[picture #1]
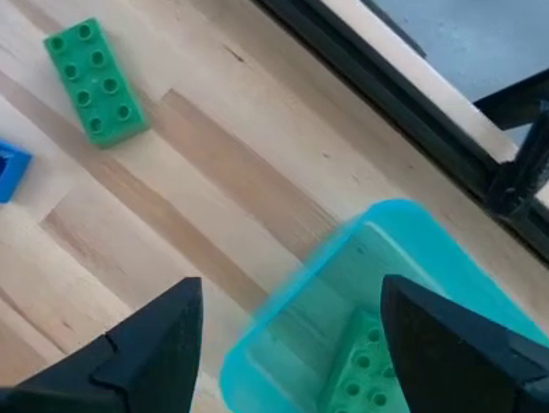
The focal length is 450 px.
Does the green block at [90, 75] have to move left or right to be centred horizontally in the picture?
Right

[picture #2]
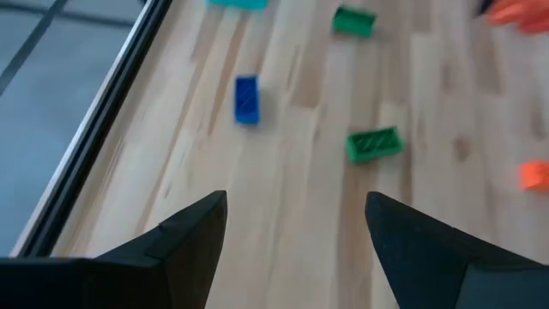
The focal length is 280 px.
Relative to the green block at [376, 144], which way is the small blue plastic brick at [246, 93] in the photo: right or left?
Left

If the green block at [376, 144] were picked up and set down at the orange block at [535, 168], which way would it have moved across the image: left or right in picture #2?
Right

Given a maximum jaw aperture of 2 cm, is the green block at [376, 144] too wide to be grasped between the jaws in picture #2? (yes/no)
Yes

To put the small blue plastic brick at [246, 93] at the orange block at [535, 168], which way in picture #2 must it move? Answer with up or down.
Down

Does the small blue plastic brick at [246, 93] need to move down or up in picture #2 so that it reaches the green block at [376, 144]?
Down

